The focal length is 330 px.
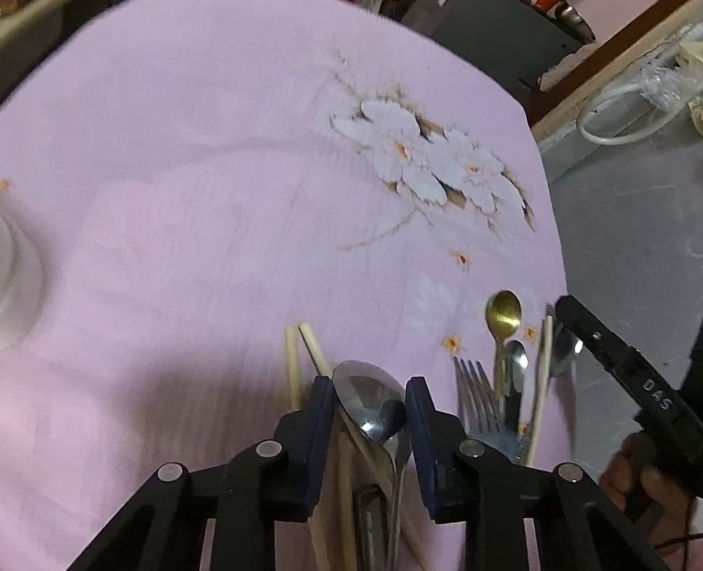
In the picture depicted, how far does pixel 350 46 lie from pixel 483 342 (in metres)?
0.28

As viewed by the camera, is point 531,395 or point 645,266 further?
point 645,266

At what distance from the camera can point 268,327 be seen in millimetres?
131

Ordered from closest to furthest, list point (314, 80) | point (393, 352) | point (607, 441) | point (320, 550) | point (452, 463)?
point (452, 463)
point (320, 550)
point (393, 352)
point (314, 80)
point (607, 441)

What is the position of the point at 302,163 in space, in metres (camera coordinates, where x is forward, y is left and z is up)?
(0.174, 0.027, 0.068)

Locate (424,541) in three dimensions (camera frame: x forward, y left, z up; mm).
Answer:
(118, -33, -119)

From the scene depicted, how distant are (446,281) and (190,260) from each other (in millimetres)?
131

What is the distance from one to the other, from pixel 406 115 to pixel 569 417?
0.872 feet

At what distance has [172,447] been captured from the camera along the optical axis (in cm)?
9.8

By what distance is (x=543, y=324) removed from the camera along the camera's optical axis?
20.3 centimetres

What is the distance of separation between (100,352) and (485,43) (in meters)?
1.19

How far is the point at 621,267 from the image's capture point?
1.777 ft

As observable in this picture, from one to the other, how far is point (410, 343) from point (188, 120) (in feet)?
0.56

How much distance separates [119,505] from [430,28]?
1217mm

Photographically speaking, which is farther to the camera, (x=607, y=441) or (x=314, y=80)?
(x=607, y=441)

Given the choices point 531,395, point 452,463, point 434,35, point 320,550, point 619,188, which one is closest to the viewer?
point 452,463

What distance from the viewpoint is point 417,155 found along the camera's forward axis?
0.730 ft

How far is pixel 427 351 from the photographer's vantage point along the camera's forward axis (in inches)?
6.20

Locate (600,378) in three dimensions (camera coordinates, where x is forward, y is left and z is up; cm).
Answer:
(52.0, -51.2, -18.6)

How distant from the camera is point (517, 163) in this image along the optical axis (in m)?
0.29

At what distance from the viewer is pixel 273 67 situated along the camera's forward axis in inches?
7.82

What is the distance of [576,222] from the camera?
2.282ft

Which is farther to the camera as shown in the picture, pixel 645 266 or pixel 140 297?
pixel 645 266
